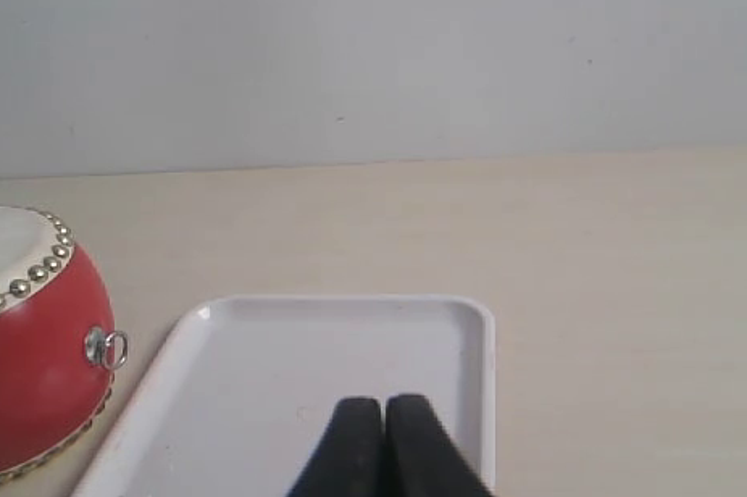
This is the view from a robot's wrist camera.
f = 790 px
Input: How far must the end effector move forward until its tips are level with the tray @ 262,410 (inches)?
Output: 10.2 inches
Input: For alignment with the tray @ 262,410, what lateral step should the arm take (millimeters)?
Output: Left: 56 millimeters
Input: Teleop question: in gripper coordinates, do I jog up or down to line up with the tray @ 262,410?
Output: Down
